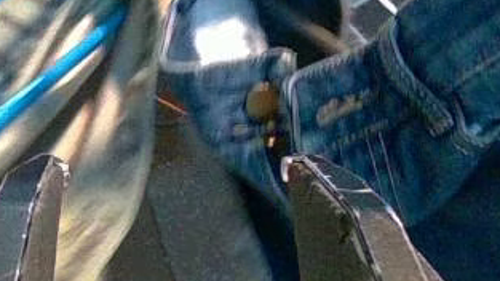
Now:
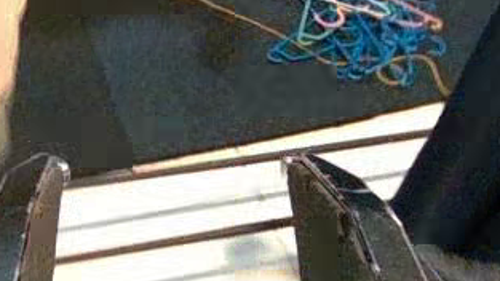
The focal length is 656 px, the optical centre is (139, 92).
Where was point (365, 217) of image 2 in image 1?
on the gripper
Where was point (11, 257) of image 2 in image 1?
on the gripper
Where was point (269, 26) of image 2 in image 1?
hidden
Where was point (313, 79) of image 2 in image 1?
hidden
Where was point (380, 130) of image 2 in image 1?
out of view
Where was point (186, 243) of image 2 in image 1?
out of view
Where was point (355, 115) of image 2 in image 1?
out of view
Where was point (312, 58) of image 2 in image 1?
hidden
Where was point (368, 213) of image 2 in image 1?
on the gripper
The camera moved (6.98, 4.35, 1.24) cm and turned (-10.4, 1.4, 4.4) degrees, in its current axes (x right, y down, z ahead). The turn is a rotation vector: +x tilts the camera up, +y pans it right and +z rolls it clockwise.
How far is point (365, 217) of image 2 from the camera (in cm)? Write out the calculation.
In image 1: it moves with the camera, so can't triangulate
Estimated depth ≈ 8.5 cm
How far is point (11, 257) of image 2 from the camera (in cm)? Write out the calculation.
In image 1: it moves with the camera, so can't triangulate
Estimated depth ≈ 7.9 cm
